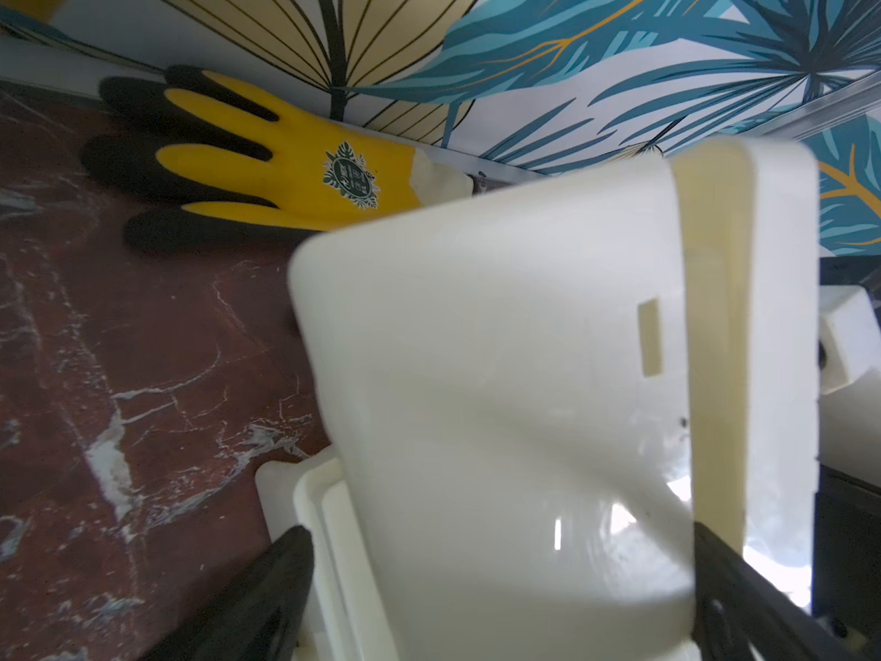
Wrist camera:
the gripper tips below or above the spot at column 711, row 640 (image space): above
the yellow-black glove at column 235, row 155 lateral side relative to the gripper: left
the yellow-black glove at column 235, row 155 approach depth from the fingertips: 6 in
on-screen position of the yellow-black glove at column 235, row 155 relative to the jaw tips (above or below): above
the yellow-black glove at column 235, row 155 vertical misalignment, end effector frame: up: 3 in
